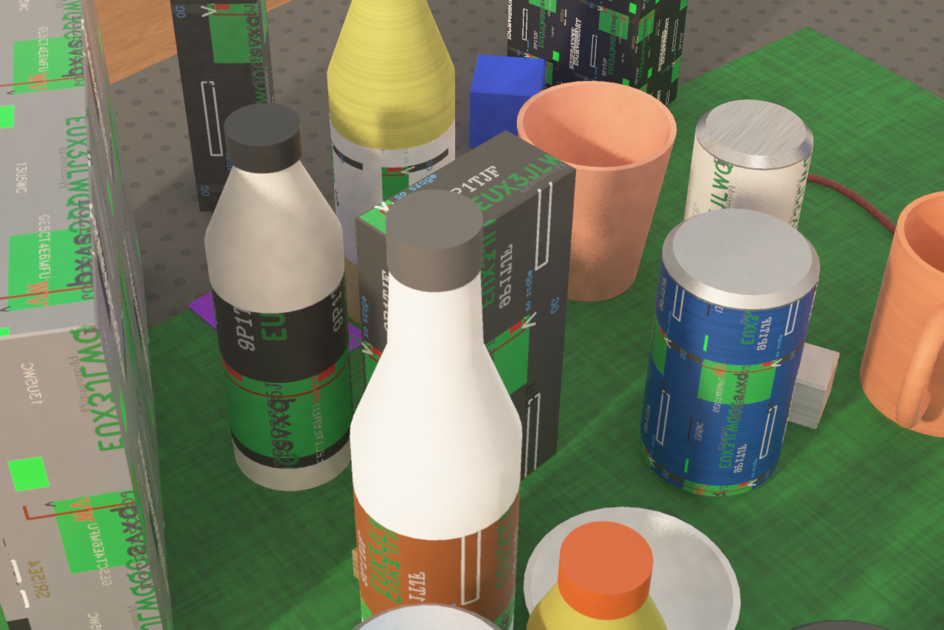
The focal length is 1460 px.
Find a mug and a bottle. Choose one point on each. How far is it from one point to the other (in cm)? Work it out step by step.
Mug: at (910, 323), depth ~ 67.0 cm
Bottle: at (436, 428), depth ~ 47.6 cm
Gap in the image plane ~ 21.6 cm
Depth gap = 67.0 - 47.6 = 19.4 cm
Distance = sqrt(gap in the image plane**2 + depth gap**2) = sqrt(21.6**2 + 19.4**2) = 29.0 cm
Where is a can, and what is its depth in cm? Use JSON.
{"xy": [726, 350], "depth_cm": 60.4}
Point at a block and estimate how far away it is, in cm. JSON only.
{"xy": [501, 94], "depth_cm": 84.8}
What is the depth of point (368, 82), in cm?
65.7
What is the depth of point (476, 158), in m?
0.58
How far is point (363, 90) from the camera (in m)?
0.66
